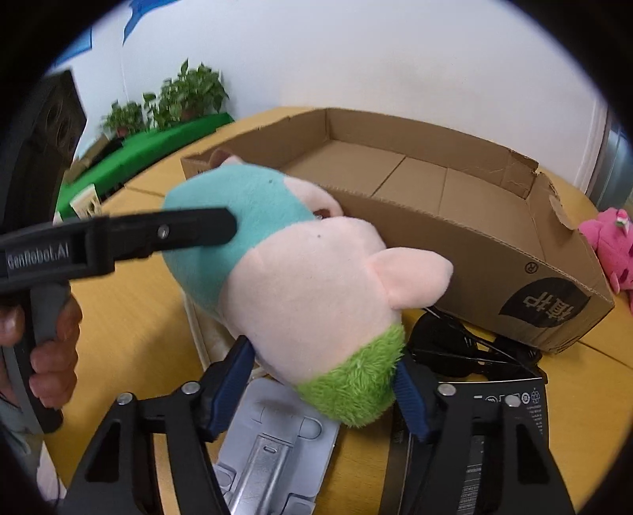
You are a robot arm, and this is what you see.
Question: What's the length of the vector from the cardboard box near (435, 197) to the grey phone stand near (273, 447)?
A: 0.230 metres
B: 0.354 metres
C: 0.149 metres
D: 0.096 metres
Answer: B: 0.354 metres

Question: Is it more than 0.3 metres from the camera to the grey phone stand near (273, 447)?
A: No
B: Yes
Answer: A: No

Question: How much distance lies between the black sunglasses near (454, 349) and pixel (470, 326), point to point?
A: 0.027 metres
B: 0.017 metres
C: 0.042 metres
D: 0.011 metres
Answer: C: 0.042 metres

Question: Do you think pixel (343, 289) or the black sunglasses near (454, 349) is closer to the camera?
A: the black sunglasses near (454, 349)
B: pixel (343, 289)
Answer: B: pixel (343, 289)

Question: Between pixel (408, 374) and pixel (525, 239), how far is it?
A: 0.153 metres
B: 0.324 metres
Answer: B: 0.324 metres

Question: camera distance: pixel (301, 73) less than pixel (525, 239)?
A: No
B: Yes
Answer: A: No

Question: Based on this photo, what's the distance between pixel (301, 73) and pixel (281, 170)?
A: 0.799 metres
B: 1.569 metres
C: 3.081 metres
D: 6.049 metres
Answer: A: 0.799 metres

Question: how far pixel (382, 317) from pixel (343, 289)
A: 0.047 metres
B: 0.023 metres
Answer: B: 0.023 metres

